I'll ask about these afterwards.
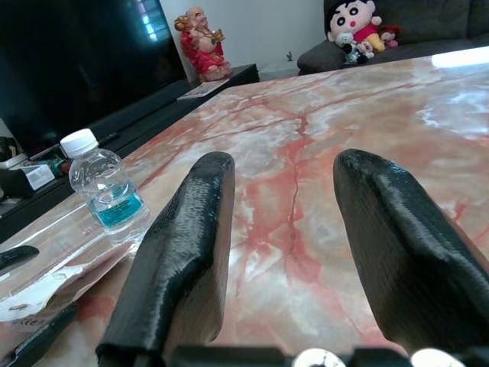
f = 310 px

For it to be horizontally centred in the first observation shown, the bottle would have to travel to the right.
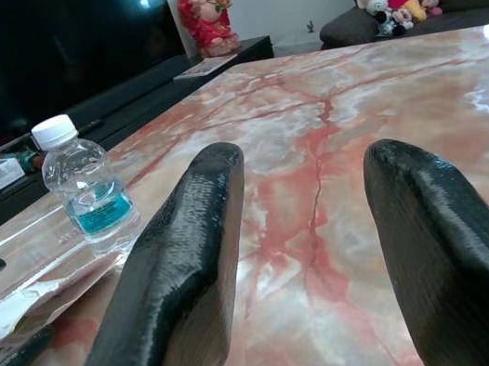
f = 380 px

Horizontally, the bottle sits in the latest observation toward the left.
